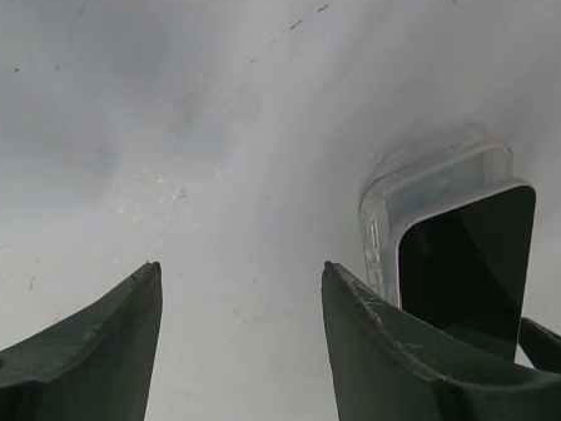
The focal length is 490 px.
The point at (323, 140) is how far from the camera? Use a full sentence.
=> Seen from the camera, the point at (323, 140) lies at a depth of 0.192m.
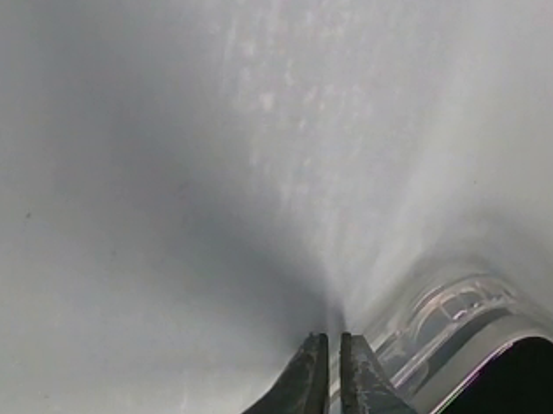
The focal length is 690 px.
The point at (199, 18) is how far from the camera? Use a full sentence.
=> Seen from the camera, the point at (199, 18) lies at a depth of 0.107m.
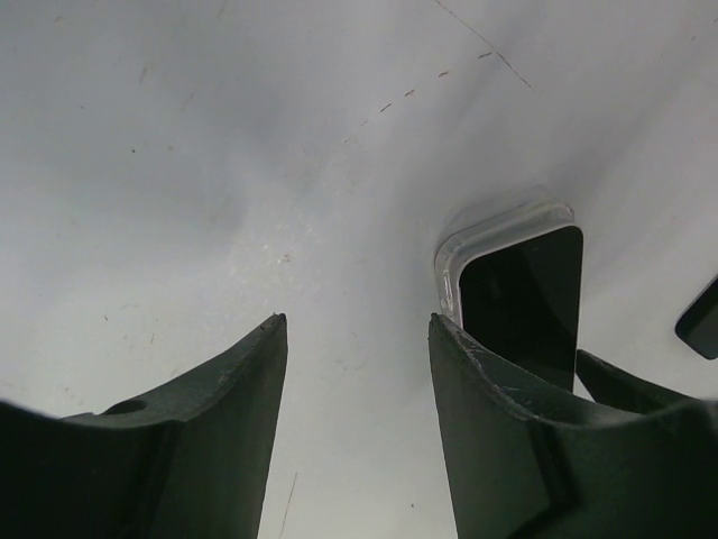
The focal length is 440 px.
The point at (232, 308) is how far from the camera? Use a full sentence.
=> Seen from the camera, the point at (232, 308) lies at a depth of 0.183m.
